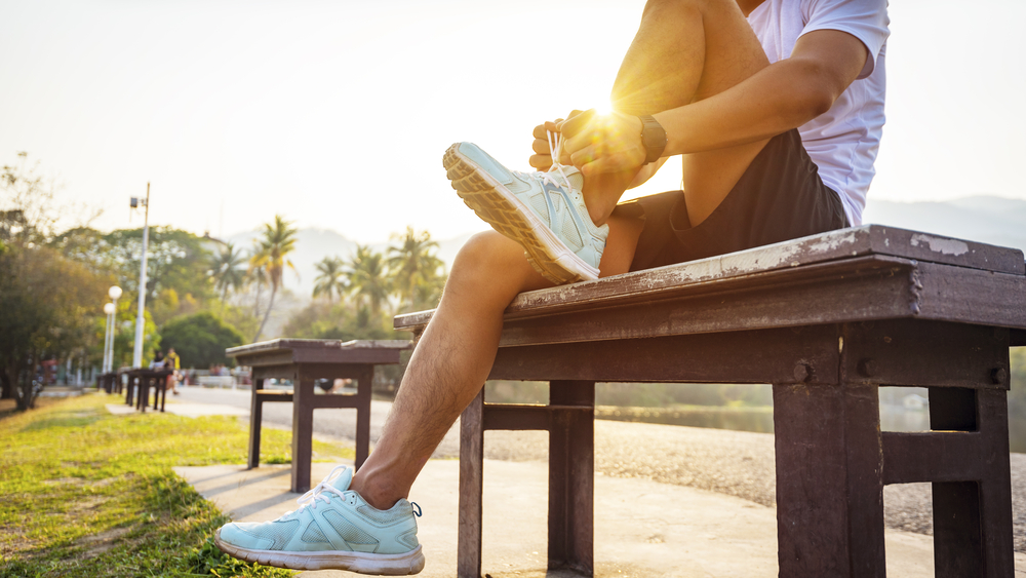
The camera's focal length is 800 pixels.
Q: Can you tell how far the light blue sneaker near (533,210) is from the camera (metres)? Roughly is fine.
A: Approximately 1.17 m.
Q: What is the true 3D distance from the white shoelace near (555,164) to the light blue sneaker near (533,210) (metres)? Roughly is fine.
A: About 0.16 m apart.
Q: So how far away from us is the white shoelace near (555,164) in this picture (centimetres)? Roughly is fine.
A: I'd say 130 cm.
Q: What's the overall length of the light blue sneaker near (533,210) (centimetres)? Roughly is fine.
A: 28 cm end to end.
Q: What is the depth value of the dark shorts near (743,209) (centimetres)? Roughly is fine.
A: I'd estimate 127 cm.
